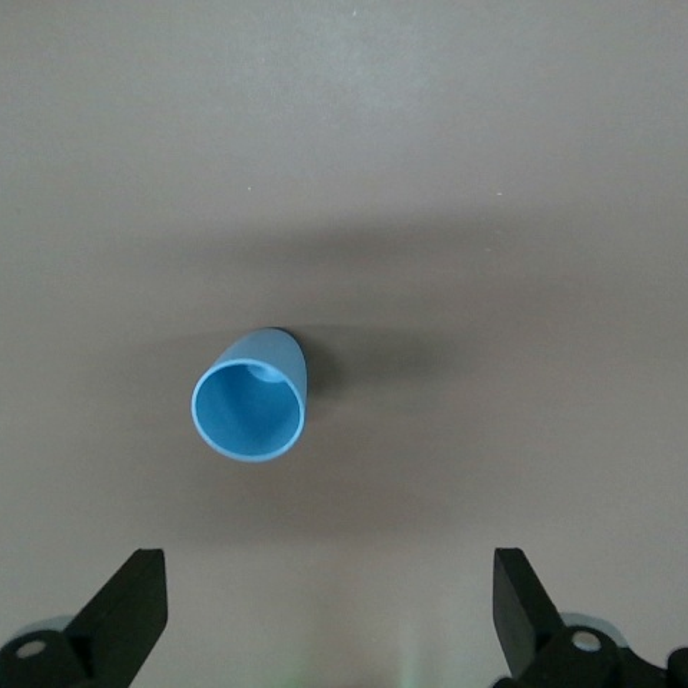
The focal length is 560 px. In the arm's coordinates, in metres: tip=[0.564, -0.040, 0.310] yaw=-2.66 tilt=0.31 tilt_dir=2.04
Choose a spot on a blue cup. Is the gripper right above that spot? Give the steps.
Blue cup: pixel (250, 397)
Going straight down, the gripper lands at: (353, 280)
Gap right in the image: about -0.089 m
Gap up in the image: about -0.093 m
Image right, in the arm's axes = (cos(yaw), sin(yaw)) = (cos(-2.66), sin(-2.66)) = (-0.886, -0.463)
Image up, in the arm's axes = (-sin(yaw), cos(yaw)) = (0.463, -0.886)
Move = gap right * image right + gap up * image up = -0.089 * (-0.886, -0.463) + (-0.093) * (0.463, -0.886) = (0.036, 0.124) m
Target = tip + move = (0.564, -0.040) + (0.036, 0.124) = (0.600, 0.084) m
Distance to move = sqrt(0.036^2 + 0.124^2) = 0.129 m
Lined up (within 0.02 m)? 0.129 >= 0.02, so no
